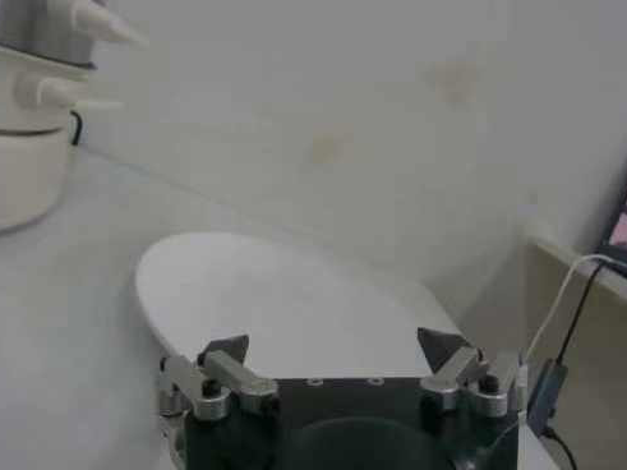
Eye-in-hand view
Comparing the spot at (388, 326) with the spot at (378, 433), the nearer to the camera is the spot at (378, 433).
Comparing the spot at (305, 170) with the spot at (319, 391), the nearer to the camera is the spot at (319, 391).
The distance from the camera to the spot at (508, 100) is 68.3 cm.
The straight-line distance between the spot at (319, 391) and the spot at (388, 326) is 33.5 cm.
